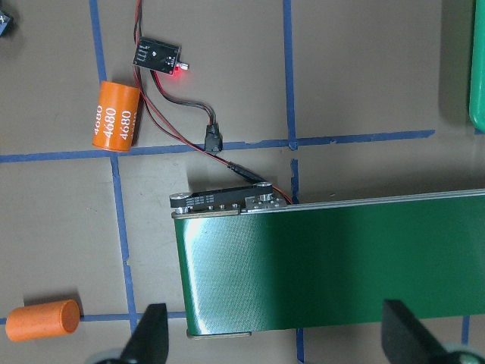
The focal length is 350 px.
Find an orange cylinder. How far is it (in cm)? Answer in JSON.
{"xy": [115, 120], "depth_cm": 42.1}
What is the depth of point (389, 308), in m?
0.137
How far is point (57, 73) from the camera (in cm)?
45.2
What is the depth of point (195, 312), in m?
0.426
